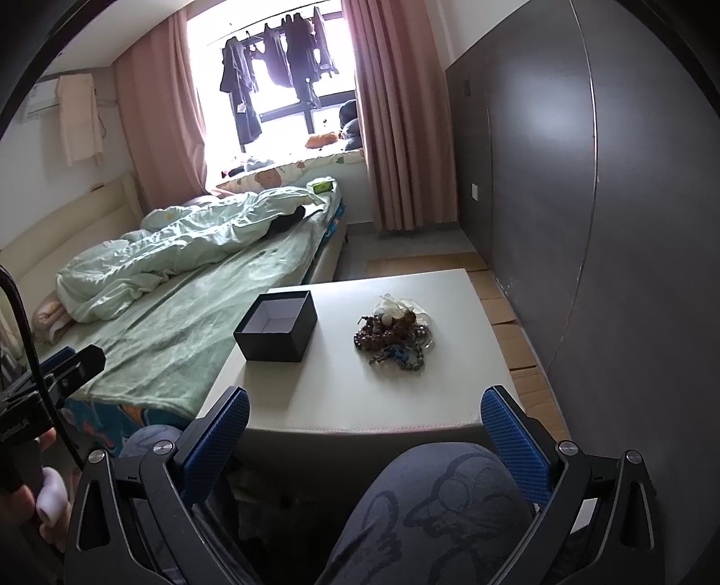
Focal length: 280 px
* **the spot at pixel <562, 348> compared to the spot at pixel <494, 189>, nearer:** spot at pixel <562, 348>
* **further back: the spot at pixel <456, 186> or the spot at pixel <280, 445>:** spot at pixel <456, 186>
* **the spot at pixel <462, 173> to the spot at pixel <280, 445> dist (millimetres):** 1747
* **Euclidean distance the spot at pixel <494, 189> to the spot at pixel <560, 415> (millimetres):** 972
